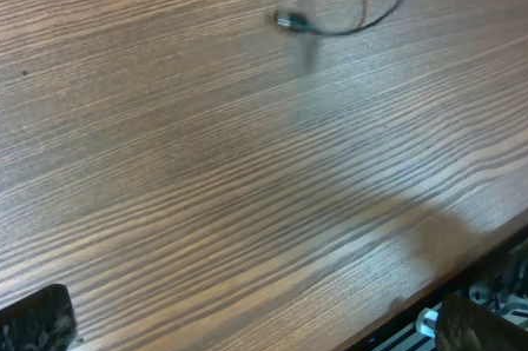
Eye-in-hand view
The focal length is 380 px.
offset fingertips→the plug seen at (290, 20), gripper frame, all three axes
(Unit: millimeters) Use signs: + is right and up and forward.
(26, 46, 279)
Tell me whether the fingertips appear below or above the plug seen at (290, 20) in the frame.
below
